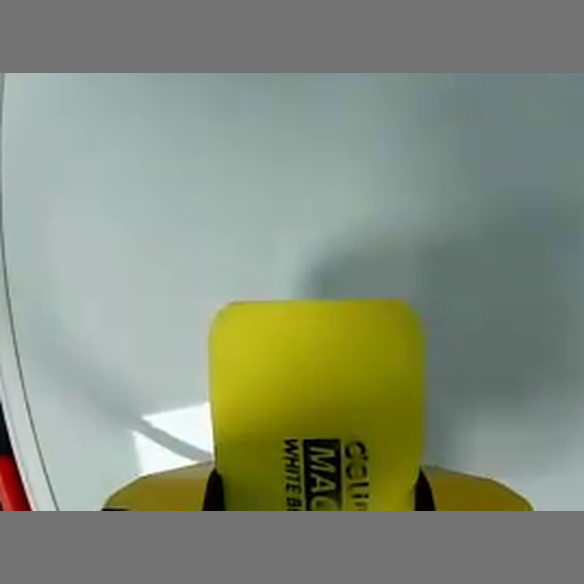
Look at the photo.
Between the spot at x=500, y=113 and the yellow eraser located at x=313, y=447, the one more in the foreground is the yellow eraser located at x=313, y=447.
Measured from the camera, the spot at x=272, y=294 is 17 centimeters away.
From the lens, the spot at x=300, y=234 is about 17 centimeters away.
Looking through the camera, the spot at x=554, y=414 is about 16 centimeters away.
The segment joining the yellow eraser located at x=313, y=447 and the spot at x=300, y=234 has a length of 9 centimeters.
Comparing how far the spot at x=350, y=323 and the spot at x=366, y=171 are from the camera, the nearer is the spot at x=350, y=323.
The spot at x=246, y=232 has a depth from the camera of 18 centimeters.
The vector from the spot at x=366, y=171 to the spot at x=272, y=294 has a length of 6 centimeters.
